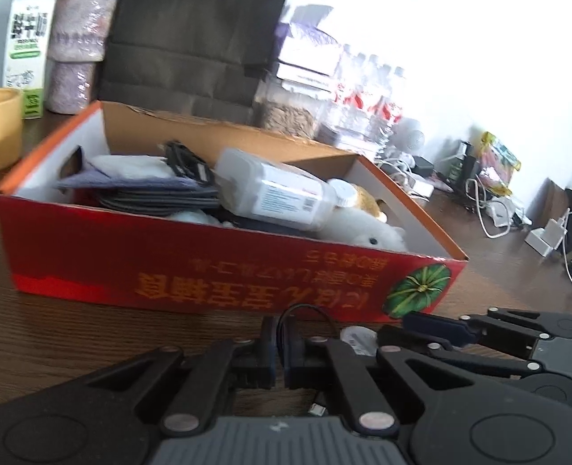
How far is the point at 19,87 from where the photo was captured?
34.9cm

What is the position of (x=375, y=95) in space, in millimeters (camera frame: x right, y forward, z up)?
(182, 622, 278)

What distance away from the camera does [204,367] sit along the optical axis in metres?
0.079

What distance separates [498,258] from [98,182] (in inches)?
22.95

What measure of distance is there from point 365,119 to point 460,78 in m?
0.304

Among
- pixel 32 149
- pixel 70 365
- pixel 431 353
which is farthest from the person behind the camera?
pixel 32 149

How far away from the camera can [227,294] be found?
0.196 meters

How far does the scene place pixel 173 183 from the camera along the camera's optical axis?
7.76 inches

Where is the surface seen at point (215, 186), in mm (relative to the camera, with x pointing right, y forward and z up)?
(-50, 232, 32)

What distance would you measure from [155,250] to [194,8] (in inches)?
17.48

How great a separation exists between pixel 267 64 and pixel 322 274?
404 millimetres

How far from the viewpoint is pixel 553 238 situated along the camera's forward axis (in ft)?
2.070

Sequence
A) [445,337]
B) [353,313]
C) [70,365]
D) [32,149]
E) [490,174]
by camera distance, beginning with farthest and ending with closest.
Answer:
[490,174] > [32,149] > [353,313] > [445,337] > [70,365]

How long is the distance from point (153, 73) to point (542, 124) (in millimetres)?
1090

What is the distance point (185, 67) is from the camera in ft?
1.527

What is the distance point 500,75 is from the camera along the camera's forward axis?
0.682m

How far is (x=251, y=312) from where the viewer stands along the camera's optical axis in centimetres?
21.5

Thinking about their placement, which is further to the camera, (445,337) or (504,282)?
(504,282)

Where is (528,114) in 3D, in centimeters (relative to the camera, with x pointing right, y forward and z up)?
(73.0, 76.3, 36.0)

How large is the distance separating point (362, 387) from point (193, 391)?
0.039 meters

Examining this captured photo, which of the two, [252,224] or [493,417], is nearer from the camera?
[493,417]

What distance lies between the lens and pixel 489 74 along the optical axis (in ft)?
2.219

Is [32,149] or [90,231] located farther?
[32,149]
